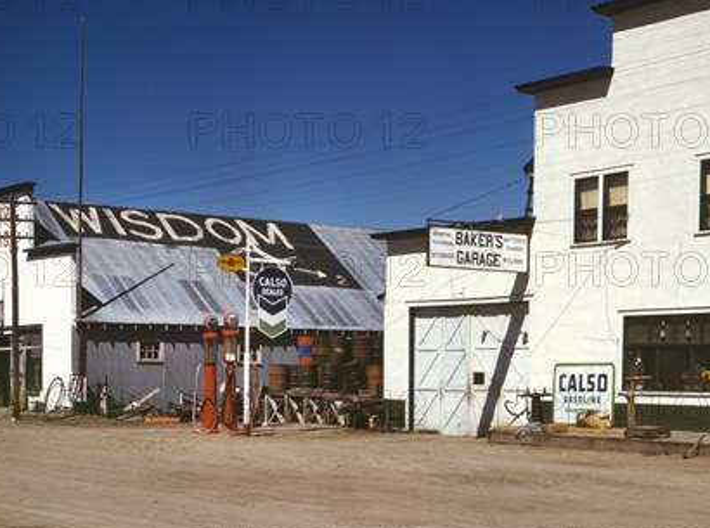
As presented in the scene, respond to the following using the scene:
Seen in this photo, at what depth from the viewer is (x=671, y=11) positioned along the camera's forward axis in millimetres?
25057

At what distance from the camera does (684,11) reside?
24.8 m

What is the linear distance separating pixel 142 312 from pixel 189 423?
290 inches

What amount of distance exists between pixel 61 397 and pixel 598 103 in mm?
24842

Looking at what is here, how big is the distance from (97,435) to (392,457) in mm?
11515

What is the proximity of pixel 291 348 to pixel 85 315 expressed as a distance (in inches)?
376

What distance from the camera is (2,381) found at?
48627mm

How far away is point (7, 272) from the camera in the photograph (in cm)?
4850

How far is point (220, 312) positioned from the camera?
47.3m

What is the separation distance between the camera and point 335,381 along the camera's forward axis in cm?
3766

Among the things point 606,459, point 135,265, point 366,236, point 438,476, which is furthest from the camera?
point 366,236

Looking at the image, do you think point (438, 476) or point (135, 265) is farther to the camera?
point (135, 265)

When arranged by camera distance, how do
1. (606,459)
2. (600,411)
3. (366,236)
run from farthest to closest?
(366,236)
(600,411)
(606,459)

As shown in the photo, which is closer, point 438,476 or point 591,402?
point 438,476

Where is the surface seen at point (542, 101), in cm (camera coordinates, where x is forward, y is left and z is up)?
(2828, -466, 404)

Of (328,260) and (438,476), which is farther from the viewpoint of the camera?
(328,260)

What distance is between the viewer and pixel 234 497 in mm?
15755

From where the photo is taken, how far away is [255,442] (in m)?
27.3

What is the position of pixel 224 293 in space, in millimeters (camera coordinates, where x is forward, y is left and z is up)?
(48700, 5547, -1245)

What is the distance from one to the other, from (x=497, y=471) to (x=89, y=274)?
1111 inches

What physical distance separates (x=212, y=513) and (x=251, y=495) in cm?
190

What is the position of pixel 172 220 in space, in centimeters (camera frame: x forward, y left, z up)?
(5211, 831, 197)

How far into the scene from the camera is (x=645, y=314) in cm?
2551
